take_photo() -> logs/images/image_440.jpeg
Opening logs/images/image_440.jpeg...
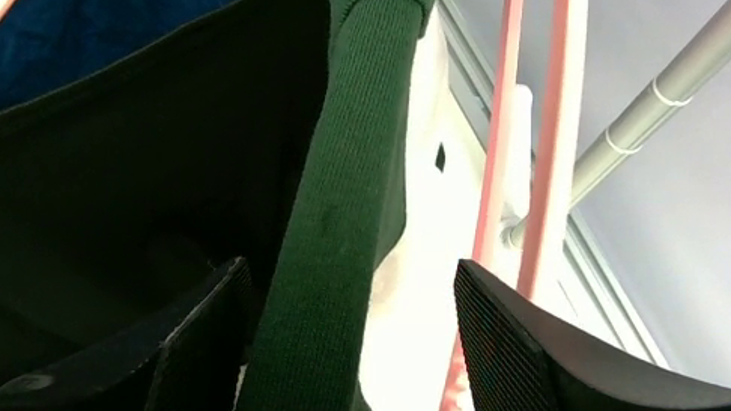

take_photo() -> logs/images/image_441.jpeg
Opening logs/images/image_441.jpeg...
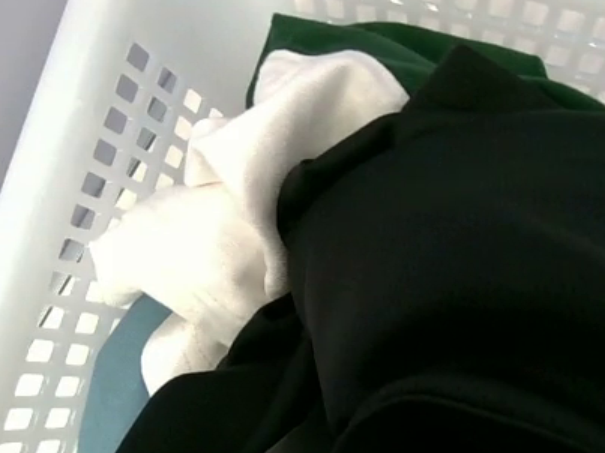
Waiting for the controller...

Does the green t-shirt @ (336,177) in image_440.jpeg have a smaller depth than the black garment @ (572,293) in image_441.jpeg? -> No
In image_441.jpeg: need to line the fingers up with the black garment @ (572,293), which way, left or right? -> right
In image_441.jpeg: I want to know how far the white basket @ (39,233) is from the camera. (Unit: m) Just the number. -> 0.164
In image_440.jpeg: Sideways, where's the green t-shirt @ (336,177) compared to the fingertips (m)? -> left by 0.002
